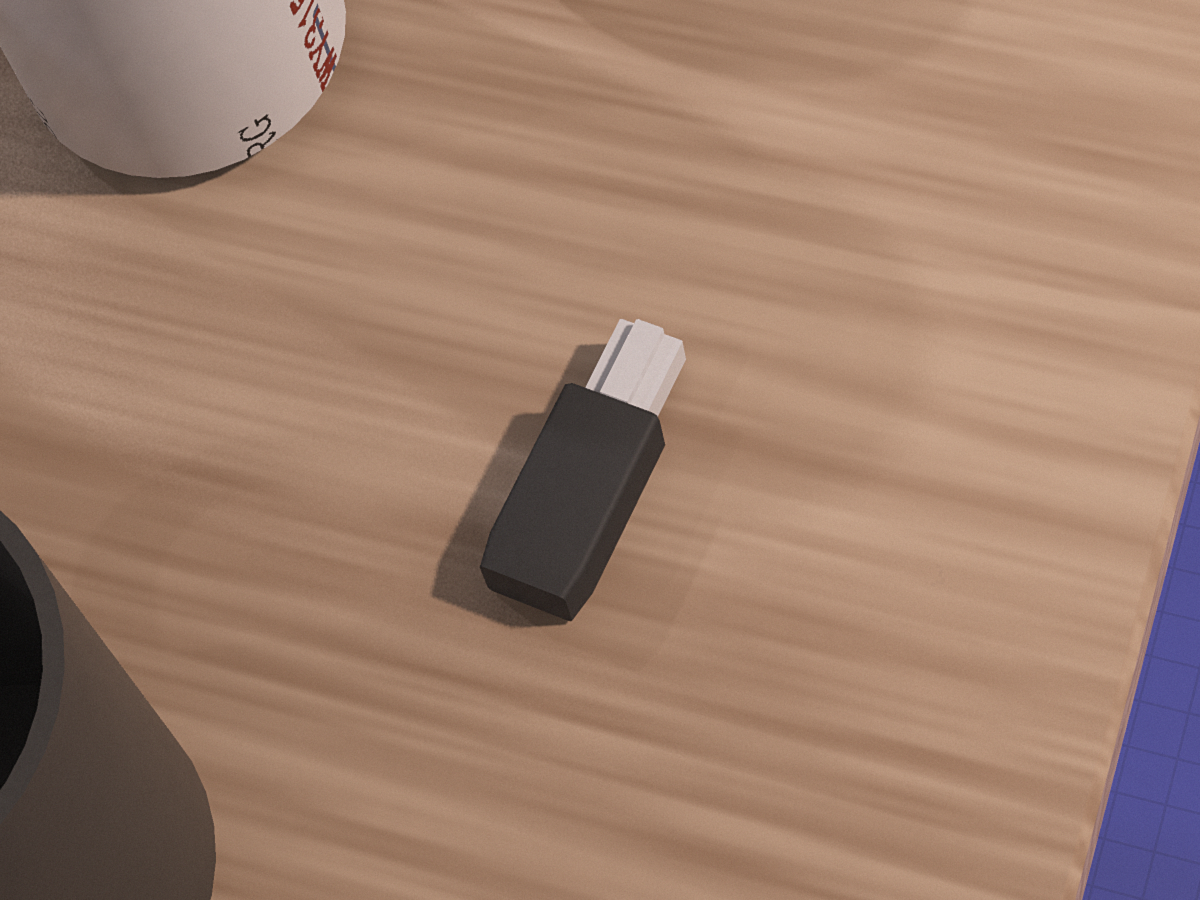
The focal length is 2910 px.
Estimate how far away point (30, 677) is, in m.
0.48
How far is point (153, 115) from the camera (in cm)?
49.9
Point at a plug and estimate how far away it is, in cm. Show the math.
Location: (584, 475)
Edge pixels: (521, 602), (658, 327)
Apparent span = √((658 − 521)² + (602 − 327)²) = 307 px
Physical span ≈ 5.2 cm
Depth = focal length × physical span ÷ apparent span = 2910 × 5.2 ÷ 307 = 49.3 cm
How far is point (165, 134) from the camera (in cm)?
50.5
